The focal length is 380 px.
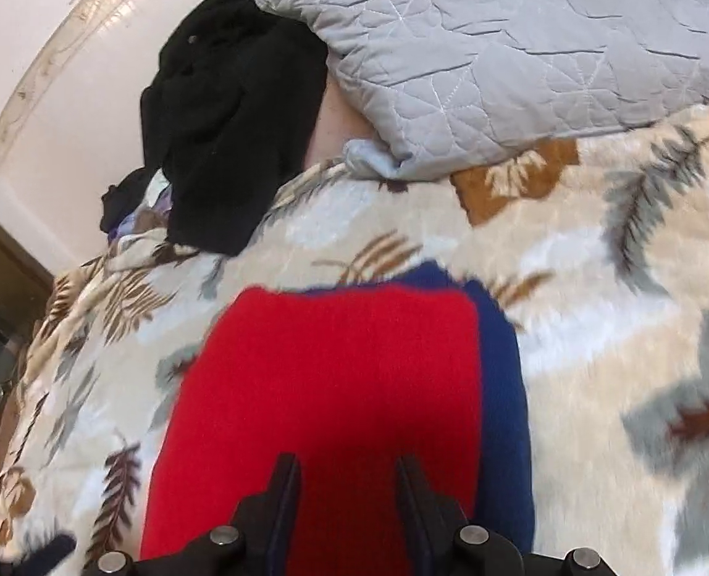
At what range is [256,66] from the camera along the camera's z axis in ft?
1.396

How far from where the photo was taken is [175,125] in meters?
0.472

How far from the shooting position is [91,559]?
203 mm

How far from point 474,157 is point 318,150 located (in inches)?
9.54

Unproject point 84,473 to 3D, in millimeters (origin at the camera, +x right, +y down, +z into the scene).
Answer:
(-270, 169, 273)

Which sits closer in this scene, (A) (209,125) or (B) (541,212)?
(B) (541,212)

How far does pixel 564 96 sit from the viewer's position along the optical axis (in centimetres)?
26.7

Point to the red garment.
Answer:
(336,384)

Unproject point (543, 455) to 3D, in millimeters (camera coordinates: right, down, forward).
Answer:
(93, 77, 155)

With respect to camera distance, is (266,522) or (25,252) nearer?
(266,522)

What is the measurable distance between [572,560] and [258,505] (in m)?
0.075

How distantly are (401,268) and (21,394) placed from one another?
702 millimetres

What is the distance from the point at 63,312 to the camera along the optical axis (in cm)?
58.6

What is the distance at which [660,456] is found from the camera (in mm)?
125

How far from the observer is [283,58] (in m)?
0.421

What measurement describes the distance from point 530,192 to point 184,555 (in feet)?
1.023

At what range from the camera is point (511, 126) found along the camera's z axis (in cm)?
28.8

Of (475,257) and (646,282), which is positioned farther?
(475,257)
